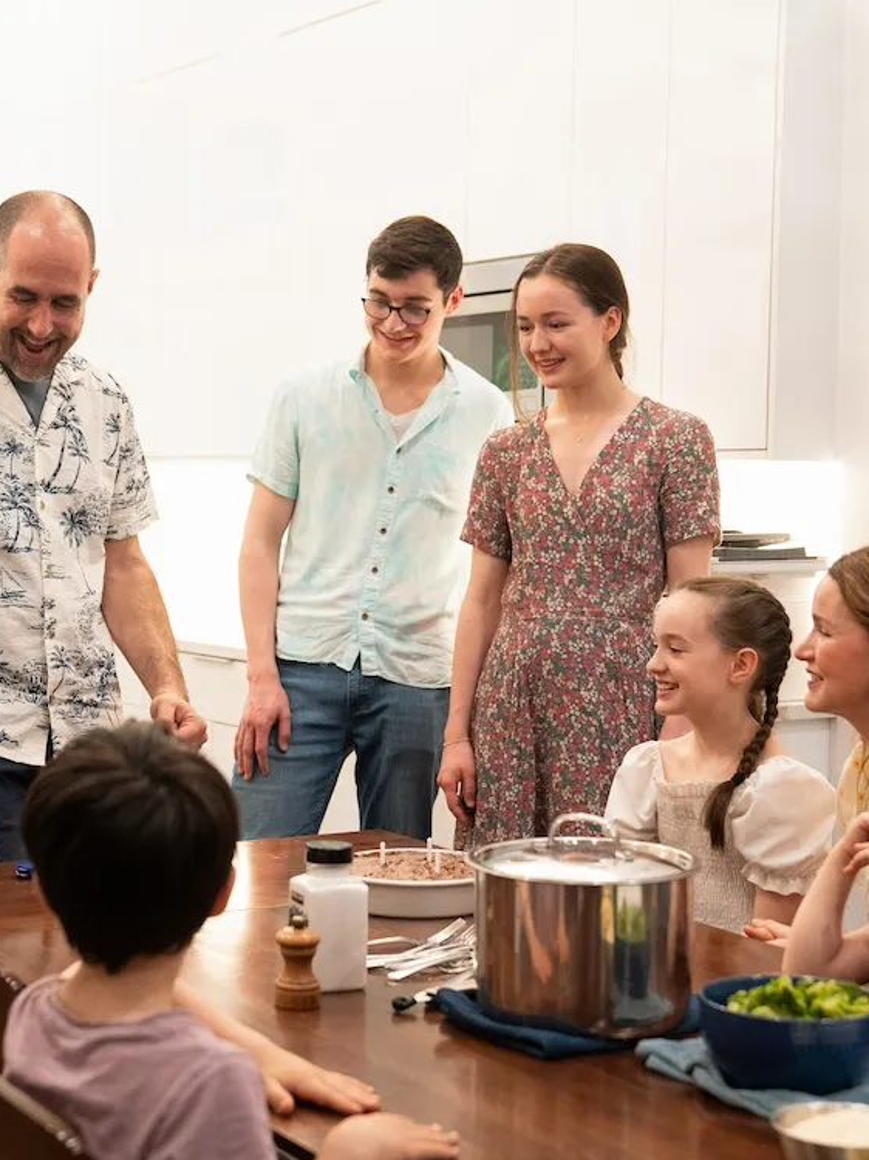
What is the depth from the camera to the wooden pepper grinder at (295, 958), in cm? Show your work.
Opposite edges: (298, 907), (298, 1011)
Physical span parallel to the image plane ≈ 10.4 cm
Span in pixels = 1011 - 907 = 104 px
Focal length ≈ 1800 px
Distance from the camera = focal length × physical span / span in pixels = 1800 × 10.4 / 104 = 180.0 cm
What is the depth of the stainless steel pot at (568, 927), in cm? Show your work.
Opposite edges: (584, 813), (585, 1035)
Physical span parallel to the image plane ≈ 20.5 cm
Span in pixels = √((585 - 584)² + (1035 - 813)²) = 222 px
Distance from the camera = focal length × physical span / span in pixels = 1800 × 20.5 / 222 = 166.2 cm
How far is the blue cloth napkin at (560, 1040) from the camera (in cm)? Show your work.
Opposite edges: (429, 1007), (697, 1020)
Physical span parallel to the image plane ≈ 25.0 cm
Span in pixels = √((697 - 429)² + (1020 - 1007)²) = 268 px
Distance from the camera = focal length × physical span / span in pixels = 1800 × 25.0 / 268 = 167.9 cm
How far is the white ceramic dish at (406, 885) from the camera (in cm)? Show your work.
Opposite edges: (353, 872), (474, 884)
Physical span parallel to the image plane ≈ 15.0 cm
Span in pixels = √((474 - 353)² + (884 - 872)²) = 122 px
Distance from the camera = focal length × physical span / span in pixels = 1800 × 15.0 / 122 = 221.3 cm
